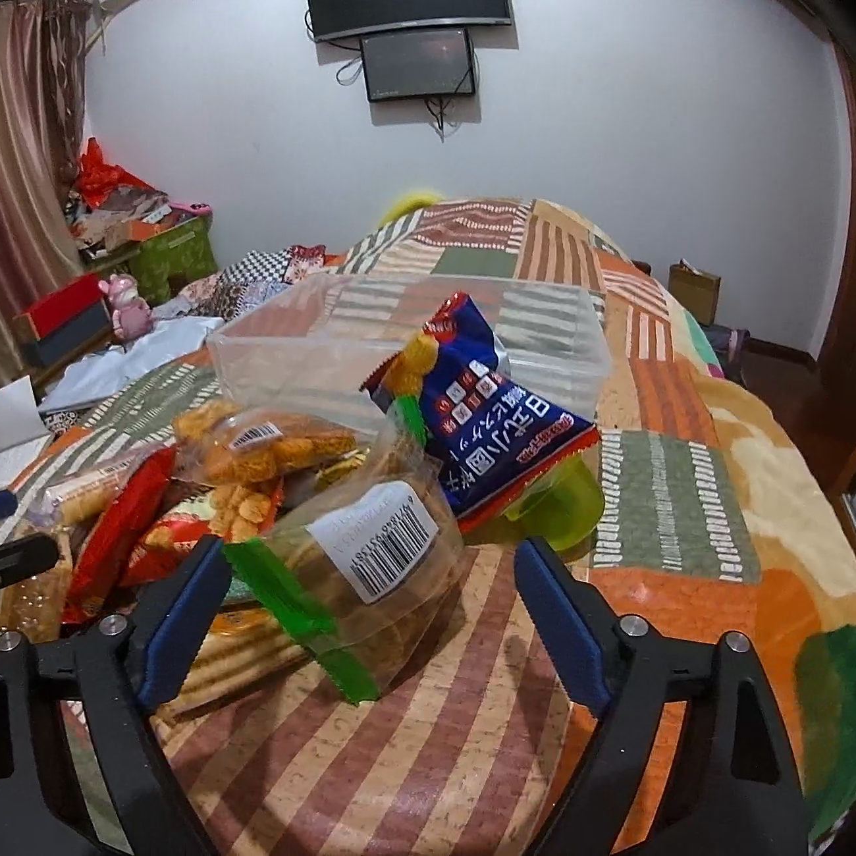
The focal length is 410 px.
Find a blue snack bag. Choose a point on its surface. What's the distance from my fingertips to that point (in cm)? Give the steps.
Where the fingertips would meet: pixel (372, 549), depth ≈ 12.9 cm
Blue snack bag: pixel (493, 435), depth ≈ 17.1 cm
Forward = object depth − fingertip depth = 17.1 − 12.9 = 4.2 cm
Right of the fingertips ≈ 5.3 cm
Down from the fingertips ≈ -3.7 cm
Total distance = √(forward² + right² + down²) = √(4.2² + 5.3² + (-3.7)²) = 7.7 cm
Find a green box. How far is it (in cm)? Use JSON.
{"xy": [178, 257], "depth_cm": 146.4}
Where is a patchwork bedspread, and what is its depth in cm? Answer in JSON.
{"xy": [281, 765], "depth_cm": 9.9}
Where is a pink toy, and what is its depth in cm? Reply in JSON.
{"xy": [131, 316], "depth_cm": 95.8}
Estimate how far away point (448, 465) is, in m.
0.187
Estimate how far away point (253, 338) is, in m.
0.254
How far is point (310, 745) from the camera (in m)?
0.108
